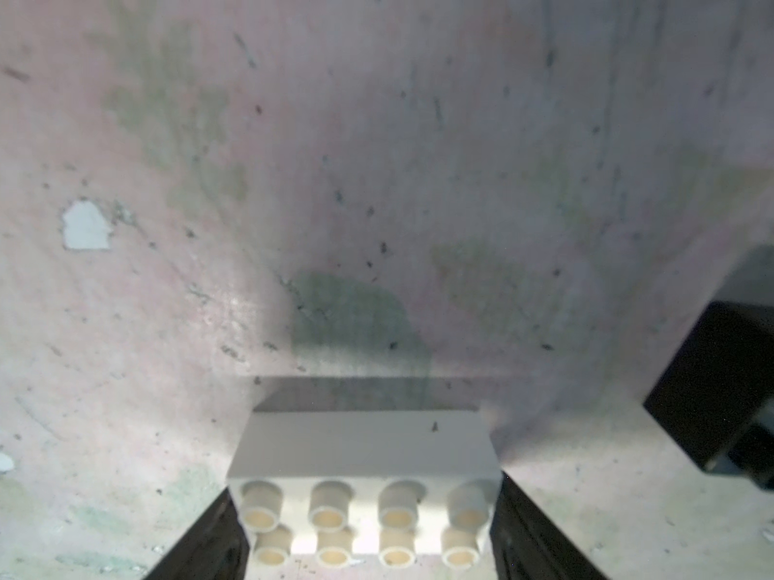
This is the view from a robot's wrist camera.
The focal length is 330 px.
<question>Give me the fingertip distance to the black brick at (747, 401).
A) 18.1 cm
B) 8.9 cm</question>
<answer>B</answer>
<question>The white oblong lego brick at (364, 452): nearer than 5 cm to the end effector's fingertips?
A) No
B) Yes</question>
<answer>B</answer>
